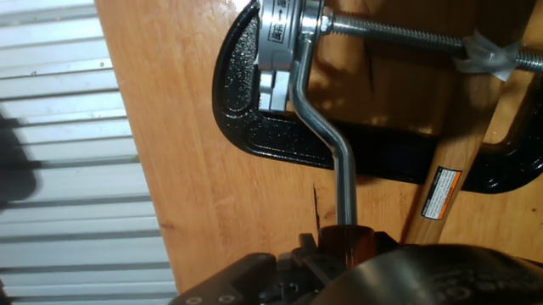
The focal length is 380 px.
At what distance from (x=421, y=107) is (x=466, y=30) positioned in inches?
2.73

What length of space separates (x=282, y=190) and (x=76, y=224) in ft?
0.755

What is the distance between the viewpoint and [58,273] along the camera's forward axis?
1.483ft

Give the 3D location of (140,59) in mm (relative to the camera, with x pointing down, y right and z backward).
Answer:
(-82, -118, -334)

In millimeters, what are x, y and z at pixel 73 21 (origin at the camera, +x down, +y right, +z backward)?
(-112, -172, -326)

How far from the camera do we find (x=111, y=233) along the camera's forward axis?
0.421 meters

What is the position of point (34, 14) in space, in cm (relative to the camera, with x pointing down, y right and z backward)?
(-11.8, -20.6, -32.5)

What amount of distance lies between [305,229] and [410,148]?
13.4 centimetres

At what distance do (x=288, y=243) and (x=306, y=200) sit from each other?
0.058m

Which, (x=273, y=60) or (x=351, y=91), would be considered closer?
(x=273, y=60)

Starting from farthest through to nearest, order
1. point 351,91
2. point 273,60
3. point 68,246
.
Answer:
point 68,246
point 351,91
point 273,60

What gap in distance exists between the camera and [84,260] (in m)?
0.441

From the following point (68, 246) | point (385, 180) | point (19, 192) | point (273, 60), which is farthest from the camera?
point (68, 246)

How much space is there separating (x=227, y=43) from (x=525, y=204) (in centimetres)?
31.6

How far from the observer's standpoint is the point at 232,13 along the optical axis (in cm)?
31.3

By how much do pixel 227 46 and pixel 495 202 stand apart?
28.9 centimetres

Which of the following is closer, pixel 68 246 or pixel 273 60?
pixel 273 60

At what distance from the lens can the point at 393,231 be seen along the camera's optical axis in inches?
15.43

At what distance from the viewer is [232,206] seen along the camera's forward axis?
392mm

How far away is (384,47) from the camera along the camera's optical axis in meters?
0.316

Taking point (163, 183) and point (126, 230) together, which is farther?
point (126, 230)

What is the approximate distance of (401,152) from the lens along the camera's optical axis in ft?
1.130

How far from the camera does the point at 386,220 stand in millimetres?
387
